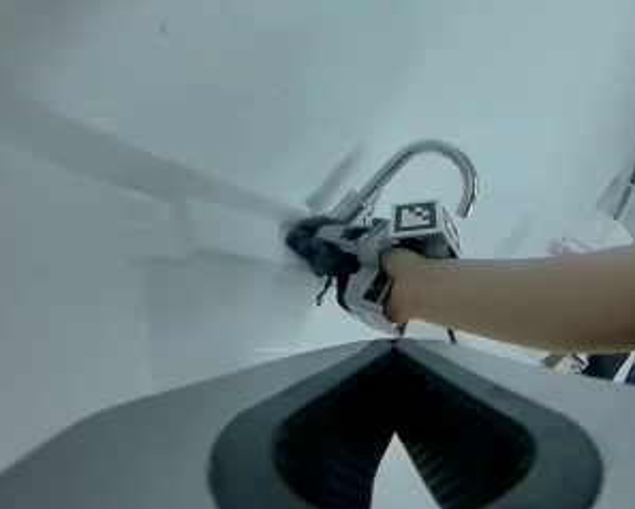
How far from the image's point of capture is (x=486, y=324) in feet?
0.948

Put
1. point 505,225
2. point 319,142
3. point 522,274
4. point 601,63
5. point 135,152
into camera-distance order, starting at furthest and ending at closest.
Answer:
point 505,225, point 601,63, point 319,142, point 135,152, point 522,274

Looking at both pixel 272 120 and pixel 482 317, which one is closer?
pixel 482 317

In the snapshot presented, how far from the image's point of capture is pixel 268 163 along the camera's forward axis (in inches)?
17.61

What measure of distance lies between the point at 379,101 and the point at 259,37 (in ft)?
0.701

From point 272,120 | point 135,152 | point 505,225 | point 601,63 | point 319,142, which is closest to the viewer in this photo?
point 135,152

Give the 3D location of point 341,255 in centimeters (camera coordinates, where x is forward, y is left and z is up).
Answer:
(44.9, -3.1, -0.2)

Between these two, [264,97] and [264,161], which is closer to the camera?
[264,97]

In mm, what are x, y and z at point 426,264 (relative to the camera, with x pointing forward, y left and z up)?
(349, -119, -13)

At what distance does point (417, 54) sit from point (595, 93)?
3.284 feet

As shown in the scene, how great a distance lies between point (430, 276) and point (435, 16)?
0.386 metres

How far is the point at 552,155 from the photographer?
94.9cm

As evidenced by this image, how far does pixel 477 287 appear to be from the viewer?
0.293 metres

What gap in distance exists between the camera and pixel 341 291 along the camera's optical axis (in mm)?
454

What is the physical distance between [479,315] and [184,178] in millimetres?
367

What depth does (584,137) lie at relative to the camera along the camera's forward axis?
3.429 feet

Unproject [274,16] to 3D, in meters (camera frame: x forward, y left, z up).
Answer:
(0.306, 0.060, 0.260)

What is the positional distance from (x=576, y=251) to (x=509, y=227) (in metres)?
0.284

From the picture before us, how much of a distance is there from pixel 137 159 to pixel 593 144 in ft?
5.875

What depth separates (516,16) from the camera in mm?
430

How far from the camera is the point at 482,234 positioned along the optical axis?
1.053 m

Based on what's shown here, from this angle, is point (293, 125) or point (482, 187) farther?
point (482, 187)

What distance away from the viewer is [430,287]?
1.084 ft
